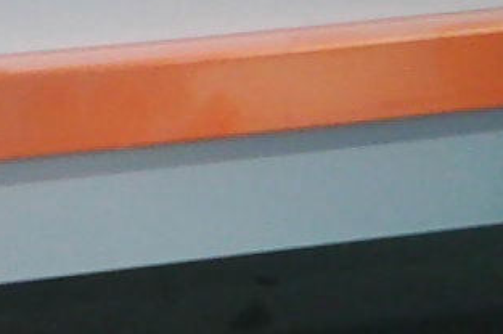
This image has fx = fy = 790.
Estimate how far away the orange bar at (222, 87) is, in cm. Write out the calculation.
Physical span ≈ 2.6 cm
Edges: (218, 38), (228, 137)
Span in pixels = √((228 - 218)² + (137 - 38)²) = 100 px
Distance from the camera = focal length × physical span / span in pixels = 790 × 2.6 / 100 = 20.5 cm
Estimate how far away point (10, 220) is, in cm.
22.1
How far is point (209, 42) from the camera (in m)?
0.207
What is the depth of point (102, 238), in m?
0.227
